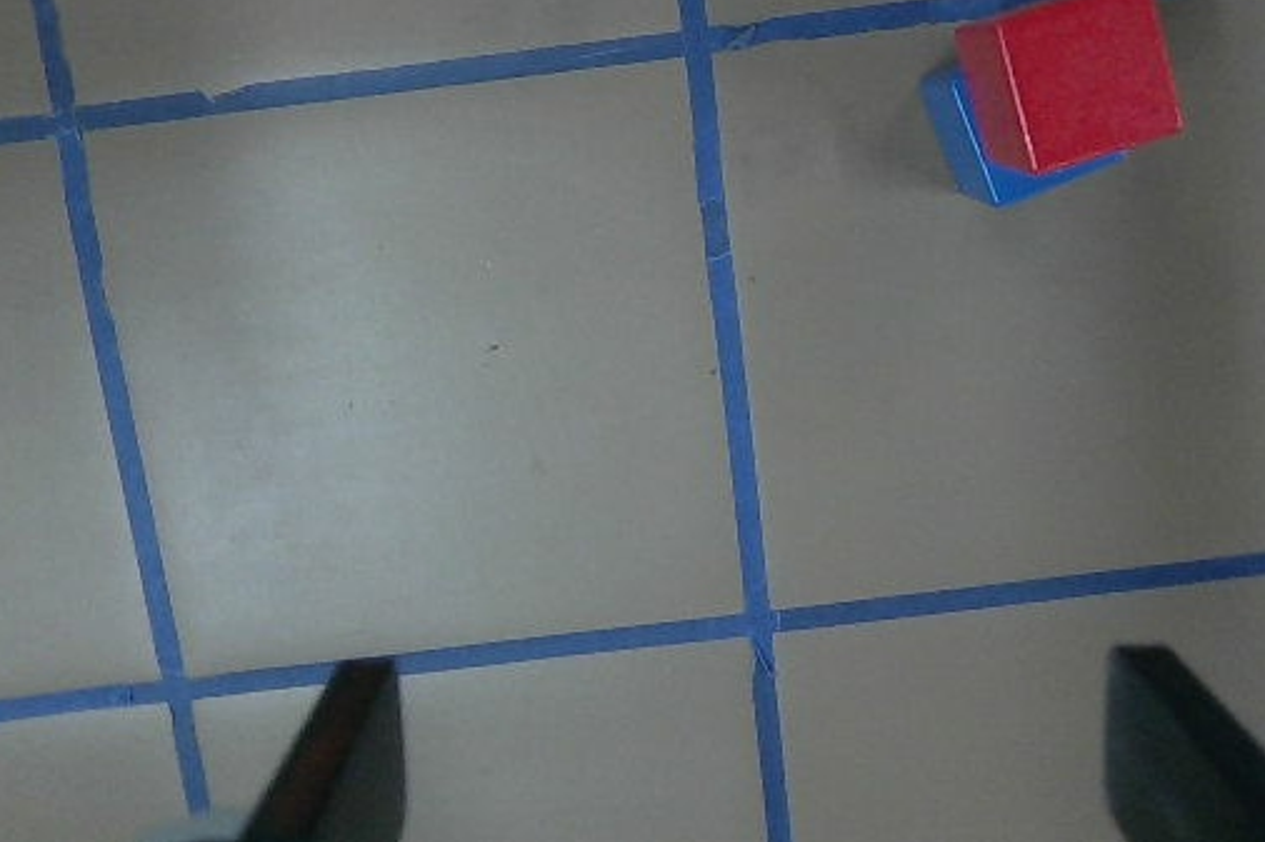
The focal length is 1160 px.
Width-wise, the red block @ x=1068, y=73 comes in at 5.9 cm.
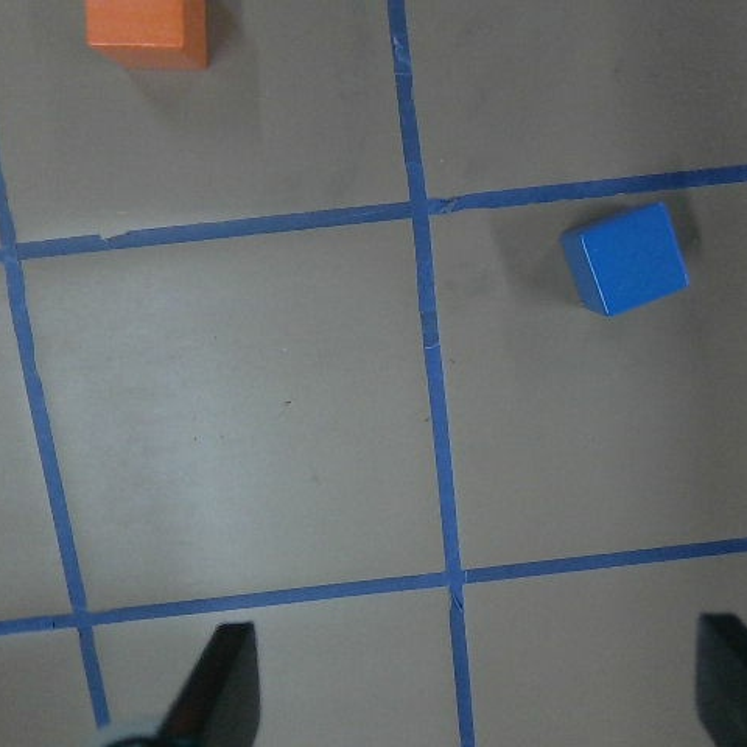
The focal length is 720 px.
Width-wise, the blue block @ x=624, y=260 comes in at 5.9 cm.
